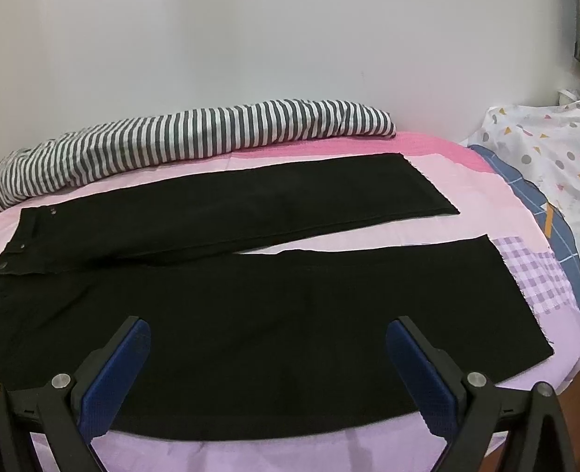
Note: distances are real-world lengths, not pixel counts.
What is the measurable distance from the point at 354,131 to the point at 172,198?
0.382m

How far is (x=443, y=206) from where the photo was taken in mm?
396

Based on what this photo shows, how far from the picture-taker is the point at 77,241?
1.075 ft

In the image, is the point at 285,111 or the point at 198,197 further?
the point at 285,111

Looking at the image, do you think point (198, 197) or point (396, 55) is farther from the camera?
point (396, 55)

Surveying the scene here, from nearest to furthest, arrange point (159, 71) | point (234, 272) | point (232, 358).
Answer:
point (232, 358) → point (234, 272) → point (159, 71)

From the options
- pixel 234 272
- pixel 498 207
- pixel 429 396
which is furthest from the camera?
pixel 498 207

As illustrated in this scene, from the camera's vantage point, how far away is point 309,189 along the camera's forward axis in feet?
1.371

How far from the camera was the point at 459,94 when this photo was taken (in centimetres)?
63.8

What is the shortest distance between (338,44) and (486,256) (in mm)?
532

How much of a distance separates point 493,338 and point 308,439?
0.209m

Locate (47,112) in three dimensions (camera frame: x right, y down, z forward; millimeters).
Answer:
(-622, -326, 489)

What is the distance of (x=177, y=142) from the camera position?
474 millimetres

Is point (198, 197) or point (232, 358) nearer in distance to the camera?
point (232, 358)

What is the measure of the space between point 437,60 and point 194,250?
2.419ft

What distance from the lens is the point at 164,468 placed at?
0.148 meters

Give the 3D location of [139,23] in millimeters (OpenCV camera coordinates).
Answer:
(-317, -467, 431)

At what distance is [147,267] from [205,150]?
27.9 centimetres

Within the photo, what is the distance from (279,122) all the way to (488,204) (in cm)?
41.2

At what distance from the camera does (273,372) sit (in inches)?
8.68

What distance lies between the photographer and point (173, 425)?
0.586ft

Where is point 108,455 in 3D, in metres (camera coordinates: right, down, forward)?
(-0.143, 0.182, 0.146)

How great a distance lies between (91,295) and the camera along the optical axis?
271 millimetres
